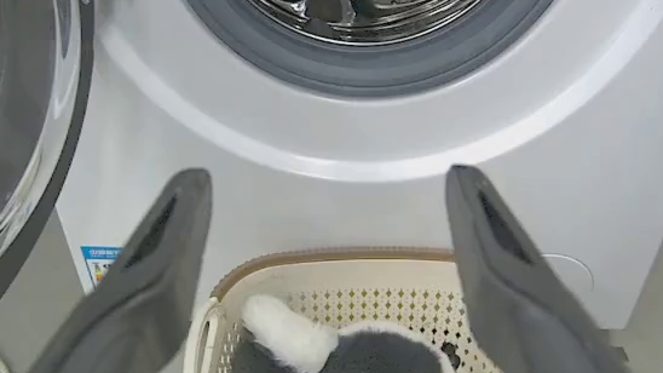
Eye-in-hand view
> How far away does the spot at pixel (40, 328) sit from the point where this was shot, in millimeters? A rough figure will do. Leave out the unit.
714
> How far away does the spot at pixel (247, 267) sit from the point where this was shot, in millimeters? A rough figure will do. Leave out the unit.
573
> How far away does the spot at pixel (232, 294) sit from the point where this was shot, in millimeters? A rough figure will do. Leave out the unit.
562
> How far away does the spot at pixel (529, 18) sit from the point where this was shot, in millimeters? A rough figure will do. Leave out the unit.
470
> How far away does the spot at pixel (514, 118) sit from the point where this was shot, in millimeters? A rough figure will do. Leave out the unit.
519
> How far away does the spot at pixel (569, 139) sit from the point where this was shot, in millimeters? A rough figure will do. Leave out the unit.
512
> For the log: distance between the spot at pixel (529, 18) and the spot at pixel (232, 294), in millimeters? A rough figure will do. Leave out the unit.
359
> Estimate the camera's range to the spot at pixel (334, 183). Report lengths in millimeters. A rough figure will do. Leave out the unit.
553
